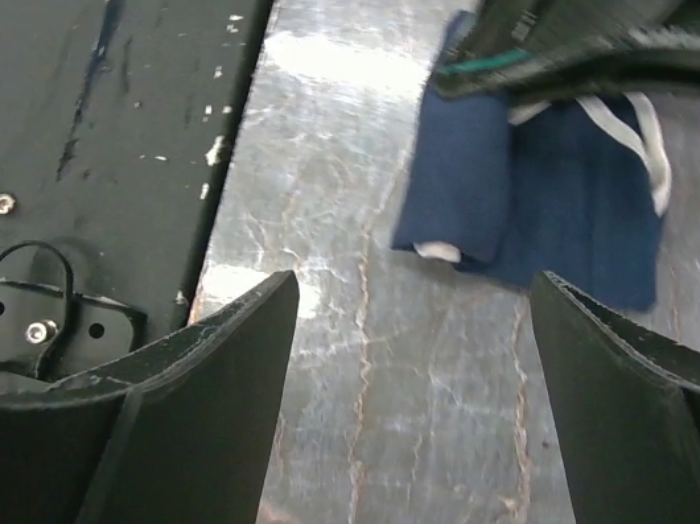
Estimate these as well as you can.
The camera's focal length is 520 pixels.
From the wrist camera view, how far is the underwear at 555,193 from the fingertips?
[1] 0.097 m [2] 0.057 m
1
